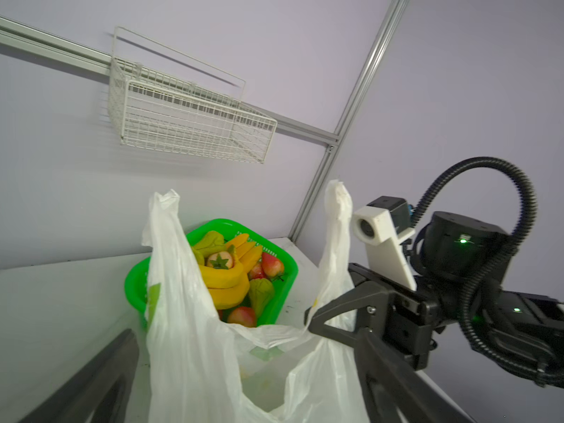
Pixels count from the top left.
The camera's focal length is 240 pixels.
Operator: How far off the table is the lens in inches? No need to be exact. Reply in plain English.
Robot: The camera is at 17 inches.
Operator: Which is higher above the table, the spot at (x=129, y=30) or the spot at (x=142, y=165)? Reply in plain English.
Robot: It's the spot at (x=129, y=30).
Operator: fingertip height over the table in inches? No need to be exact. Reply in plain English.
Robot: The drop is 13 inches.
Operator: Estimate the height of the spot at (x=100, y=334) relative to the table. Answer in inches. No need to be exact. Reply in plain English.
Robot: Its height is 0 inches.
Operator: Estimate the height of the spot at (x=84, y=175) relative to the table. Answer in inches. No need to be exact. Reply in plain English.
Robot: It's 7 inches up.
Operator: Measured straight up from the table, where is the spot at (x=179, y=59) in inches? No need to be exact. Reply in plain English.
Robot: It's 17 inches up.
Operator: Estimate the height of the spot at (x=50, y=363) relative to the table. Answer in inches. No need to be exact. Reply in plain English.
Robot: Its height is 0 inches.
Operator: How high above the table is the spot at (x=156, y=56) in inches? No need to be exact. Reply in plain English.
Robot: Its height is 16 inches.
